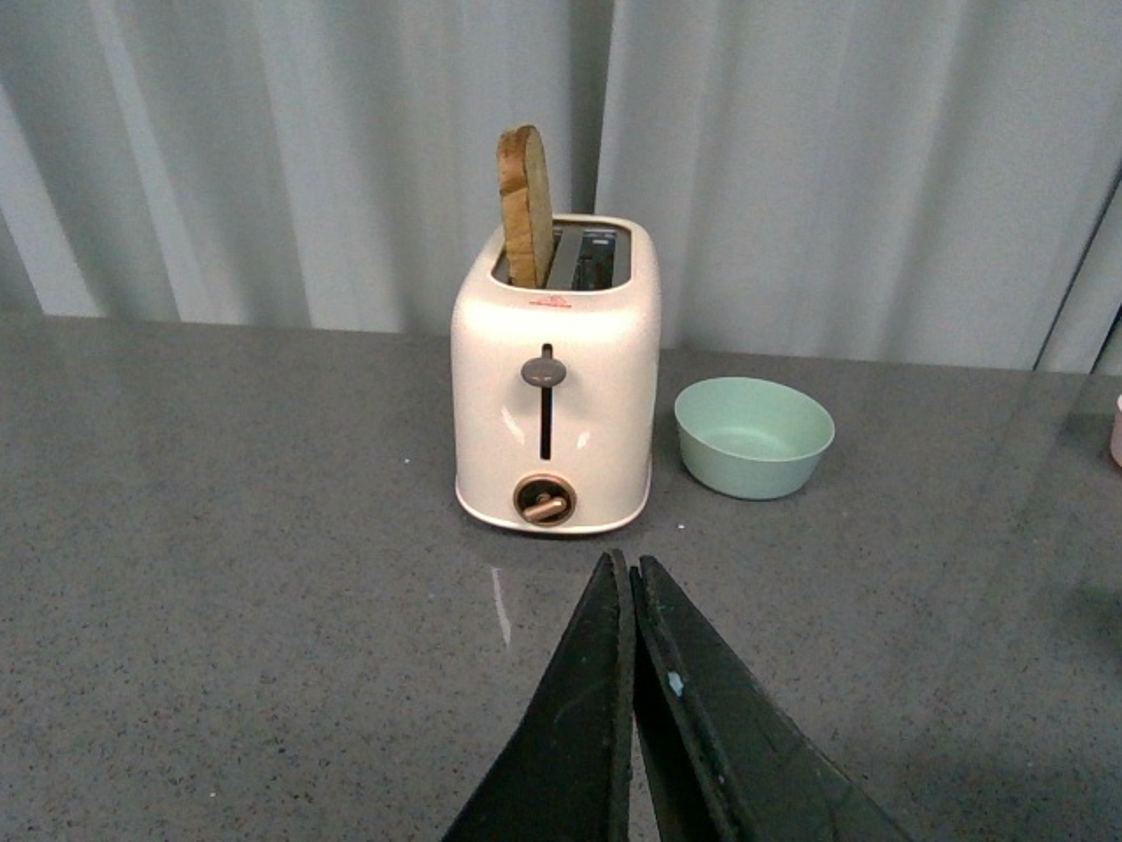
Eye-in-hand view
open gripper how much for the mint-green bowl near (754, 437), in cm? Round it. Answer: 11 cm
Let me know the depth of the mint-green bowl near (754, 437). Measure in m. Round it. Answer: 0.58 m
